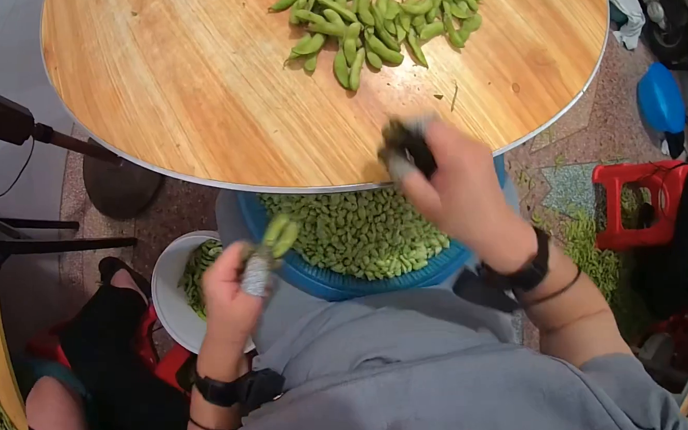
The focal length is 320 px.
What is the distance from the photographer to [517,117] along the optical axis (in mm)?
310

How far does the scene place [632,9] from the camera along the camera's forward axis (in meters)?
0.957

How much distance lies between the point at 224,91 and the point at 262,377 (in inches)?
12.44

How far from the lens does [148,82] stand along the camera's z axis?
29.3 centimetres

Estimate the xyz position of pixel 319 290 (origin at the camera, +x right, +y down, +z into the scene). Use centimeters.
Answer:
(-3.7, 11.2, 46.2)

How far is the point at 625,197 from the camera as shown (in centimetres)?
109.6

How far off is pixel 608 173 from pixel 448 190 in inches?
52.76

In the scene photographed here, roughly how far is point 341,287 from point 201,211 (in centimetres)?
78.5

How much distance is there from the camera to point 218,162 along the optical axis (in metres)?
0.298

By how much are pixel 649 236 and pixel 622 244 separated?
146mm

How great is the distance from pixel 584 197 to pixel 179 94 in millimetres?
1468

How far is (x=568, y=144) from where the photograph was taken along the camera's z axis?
110.7cm

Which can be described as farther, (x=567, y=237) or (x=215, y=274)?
(x=567, y=237)

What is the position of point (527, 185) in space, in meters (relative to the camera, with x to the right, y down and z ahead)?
(0.719, -0.097, 1.099)

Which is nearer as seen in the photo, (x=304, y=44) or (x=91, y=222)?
(x=304, y=44)

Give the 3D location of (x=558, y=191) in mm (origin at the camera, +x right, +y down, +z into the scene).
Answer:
(890, -68, 1108)

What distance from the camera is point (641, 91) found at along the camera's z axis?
104.1cm

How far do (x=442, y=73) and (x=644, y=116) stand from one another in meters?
1.693

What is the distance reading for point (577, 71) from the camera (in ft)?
1.034

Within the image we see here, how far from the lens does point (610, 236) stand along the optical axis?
99.9 centimetres

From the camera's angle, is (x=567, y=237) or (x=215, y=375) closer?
(x=215, y=375)
